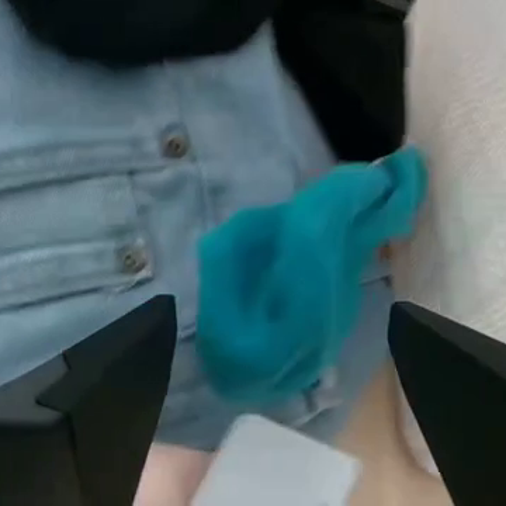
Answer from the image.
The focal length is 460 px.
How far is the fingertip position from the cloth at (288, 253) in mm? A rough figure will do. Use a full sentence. The gap from the gripper tips to the cloth at (288, 253) is around 29 mm.
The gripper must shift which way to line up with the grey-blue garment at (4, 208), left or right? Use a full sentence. In this image, the grey-blue garment sits on the gripper's left.
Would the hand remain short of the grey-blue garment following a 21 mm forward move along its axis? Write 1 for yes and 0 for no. 1
